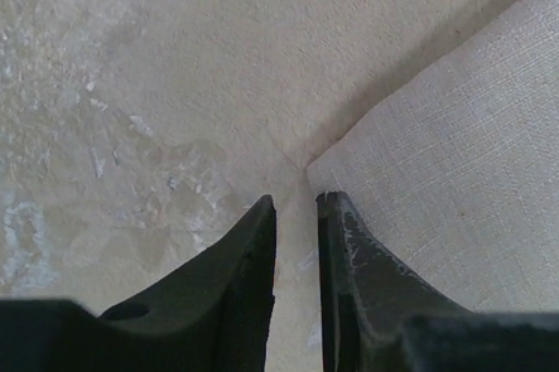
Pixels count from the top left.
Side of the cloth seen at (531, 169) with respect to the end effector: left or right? Right.
